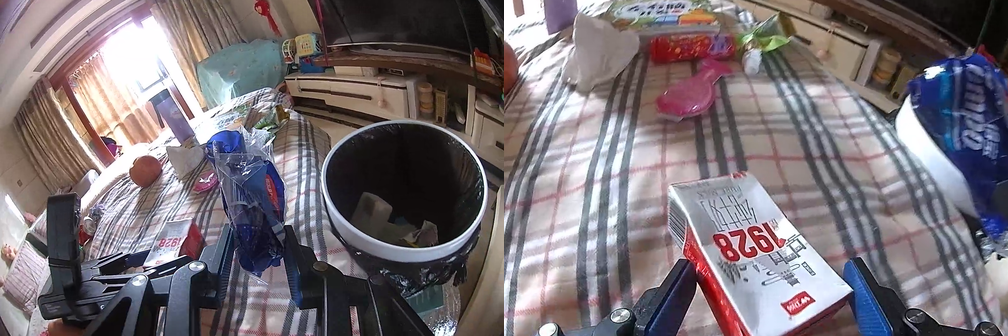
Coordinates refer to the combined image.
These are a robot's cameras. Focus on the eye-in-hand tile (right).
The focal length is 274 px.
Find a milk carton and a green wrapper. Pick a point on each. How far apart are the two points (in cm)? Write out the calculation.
Milk carton: at (756, 263), depth ≈ 10.1 cm
Green wrapper: at (765, 41), depth ≈ 26.6 cm
Offset across the image ≈ 19.2 cm
Depth offset = 26.6 − 10.1 = 16.5 cm
Straight-line distance = √(offset across the image² + depth offset²) = √(19.2² + 16.5²) = 25.3 cm
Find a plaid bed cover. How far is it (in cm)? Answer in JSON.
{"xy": [558, 175], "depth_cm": 14.9}
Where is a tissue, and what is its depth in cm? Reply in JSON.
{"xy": [600, 48], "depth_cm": 19.2}
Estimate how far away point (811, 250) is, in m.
0.109
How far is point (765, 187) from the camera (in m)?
0.176
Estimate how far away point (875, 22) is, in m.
0.884
